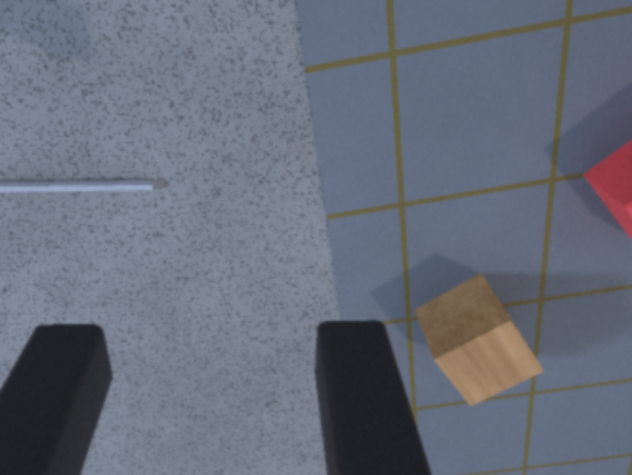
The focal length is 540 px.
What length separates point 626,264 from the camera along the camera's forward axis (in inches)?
9.06

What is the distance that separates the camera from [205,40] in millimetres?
173

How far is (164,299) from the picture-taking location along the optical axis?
22.1 cm

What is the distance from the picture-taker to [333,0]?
0.558ft

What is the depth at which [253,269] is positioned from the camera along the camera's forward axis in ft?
0.713

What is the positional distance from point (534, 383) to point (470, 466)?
2.42 inches

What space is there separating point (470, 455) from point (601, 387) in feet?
0.231

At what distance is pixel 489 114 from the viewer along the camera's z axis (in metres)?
0.193

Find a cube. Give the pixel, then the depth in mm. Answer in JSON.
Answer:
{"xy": [477, 341], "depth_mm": 203}

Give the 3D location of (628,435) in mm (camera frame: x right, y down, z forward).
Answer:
(155, 99, 284)

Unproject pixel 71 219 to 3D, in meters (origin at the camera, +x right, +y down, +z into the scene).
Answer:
(-0.093, -0.007, 0.199)

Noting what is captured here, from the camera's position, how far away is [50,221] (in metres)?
0.199

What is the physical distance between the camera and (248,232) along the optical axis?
209 mm
